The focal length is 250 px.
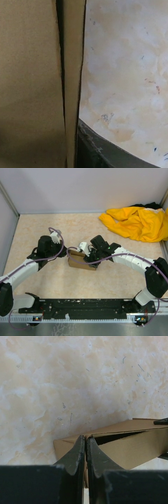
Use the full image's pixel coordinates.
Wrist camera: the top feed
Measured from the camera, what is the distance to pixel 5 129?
12.6 centimetres

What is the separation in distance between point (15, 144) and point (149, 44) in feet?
0.53

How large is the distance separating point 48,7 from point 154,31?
151 mm

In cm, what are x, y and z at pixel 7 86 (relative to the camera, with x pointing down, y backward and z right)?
(0.1, -12.1, -3.9)

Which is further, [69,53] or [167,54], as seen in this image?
[167,54]

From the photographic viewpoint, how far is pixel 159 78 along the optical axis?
25.1 cm

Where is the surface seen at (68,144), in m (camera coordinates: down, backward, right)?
(0.030, -0.125, -0.008)

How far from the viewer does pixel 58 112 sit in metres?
0.12

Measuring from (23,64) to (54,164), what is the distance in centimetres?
5.4

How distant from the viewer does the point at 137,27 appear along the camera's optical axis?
0.23 metres

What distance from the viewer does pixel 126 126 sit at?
0.837 ft

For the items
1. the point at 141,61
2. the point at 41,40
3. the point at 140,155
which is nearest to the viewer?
the point at 41,40

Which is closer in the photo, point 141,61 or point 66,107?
point 66,107

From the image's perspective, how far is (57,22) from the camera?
0.385 ft

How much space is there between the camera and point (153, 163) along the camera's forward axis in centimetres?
27.2

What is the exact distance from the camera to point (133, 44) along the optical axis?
238 millimetres
